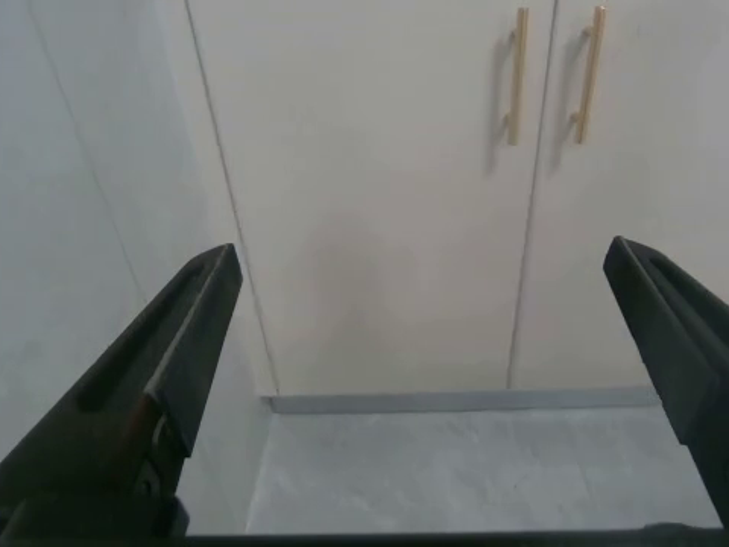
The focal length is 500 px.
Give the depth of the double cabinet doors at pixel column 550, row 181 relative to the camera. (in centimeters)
60.5 centimeters

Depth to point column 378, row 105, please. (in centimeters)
56.0 centimeters

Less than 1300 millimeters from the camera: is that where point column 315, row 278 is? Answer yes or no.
Yes

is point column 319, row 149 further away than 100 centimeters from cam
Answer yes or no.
No

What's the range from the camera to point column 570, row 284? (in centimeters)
69.2 centimeters

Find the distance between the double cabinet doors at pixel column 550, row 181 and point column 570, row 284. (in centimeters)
16.8 centimeters

